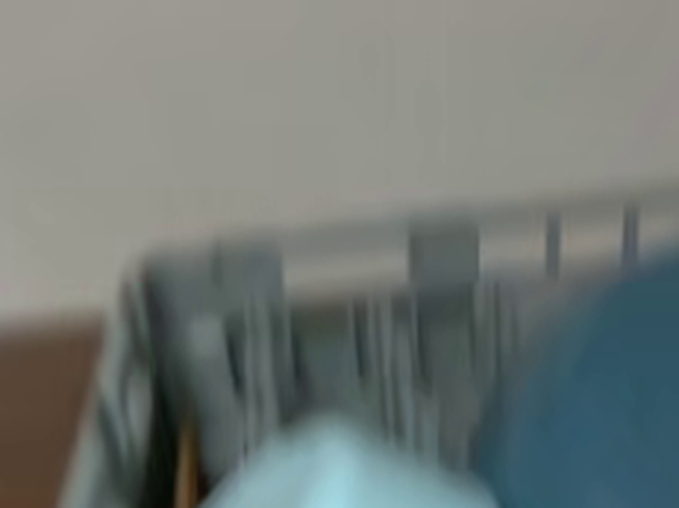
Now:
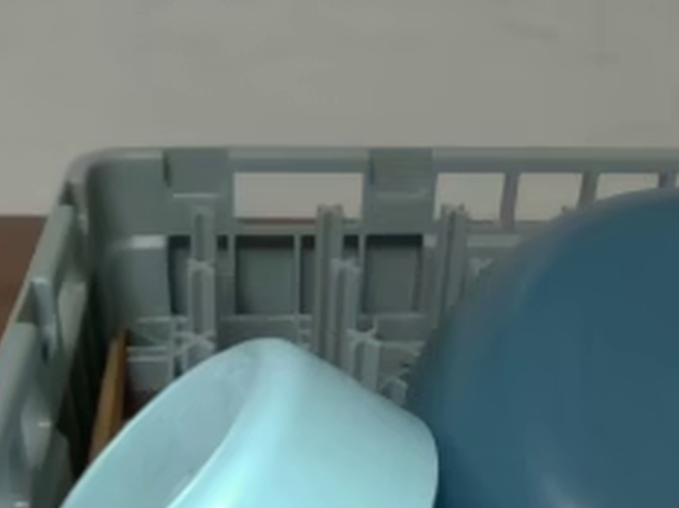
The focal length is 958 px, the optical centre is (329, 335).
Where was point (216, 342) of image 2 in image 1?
[279, 418]
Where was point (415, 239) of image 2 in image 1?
[466, 298]
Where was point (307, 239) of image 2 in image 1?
[358, 308]
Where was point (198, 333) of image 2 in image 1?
[261, 411]
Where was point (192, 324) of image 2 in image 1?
[255, 403]
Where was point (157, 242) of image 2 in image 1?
[215, 331]
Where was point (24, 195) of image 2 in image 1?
[87, 295]
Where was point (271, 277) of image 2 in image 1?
[329, 352]
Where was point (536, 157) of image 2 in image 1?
[573, 206]
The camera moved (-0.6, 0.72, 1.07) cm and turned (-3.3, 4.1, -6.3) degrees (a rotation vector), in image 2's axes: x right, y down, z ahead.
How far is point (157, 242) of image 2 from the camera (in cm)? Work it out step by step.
Same point in image 1: (215, 331)
Lens distortion: small
With the camera's turn undone = (215, 331) rotated by (3.3, -4.1, 6.3) degrees = (149, 259)
Disparity in y = 259 − 242 = 17 px
Pixels from centre = 259 − 335 = -76 px
Depth = (focal length × move down − pixels from centre × move ahead) / disparity = (958 × 0.72 − (-76) × 1.07) / 17 = (689.76 − (-81.32)) / 17 = 771.08 / 17 = 45.4 cm
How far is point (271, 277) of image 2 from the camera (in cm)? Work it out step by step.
Same point in image 1: (329, 352)
Lens distortion: small
With the camera's turn undone = (329, 352) rotated by (3.3, -4.1, 6.3) degrees = (262, 293)
Disparity in y = 293 − 277 = 16 px
Pixels from centre = 293 − 335 = -42 px
Depth = (focal length × move down − pixels from centre × move ahead) / disparity = (958 × 0.72 − (-42) × 1.07) / 16 = (689.76 − (-44.94)) / 16 = 734.7 / 16 = 45.9 cm
